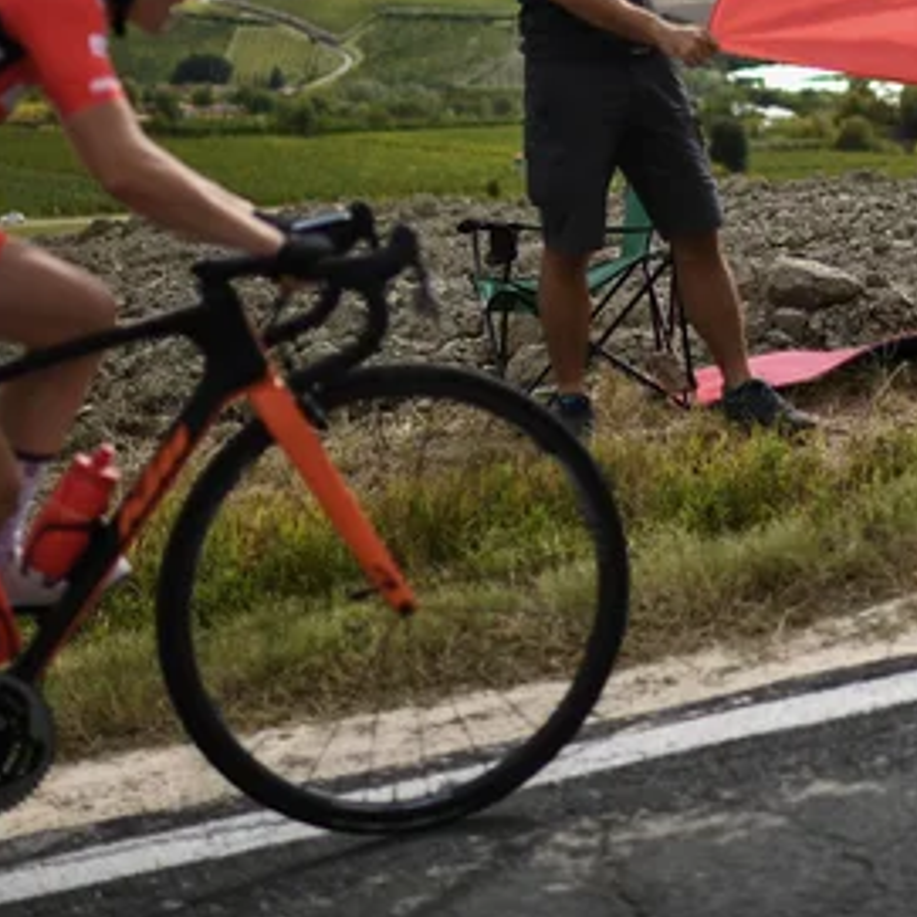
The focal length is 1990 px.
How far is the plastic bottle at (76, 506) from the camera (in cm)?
403.9
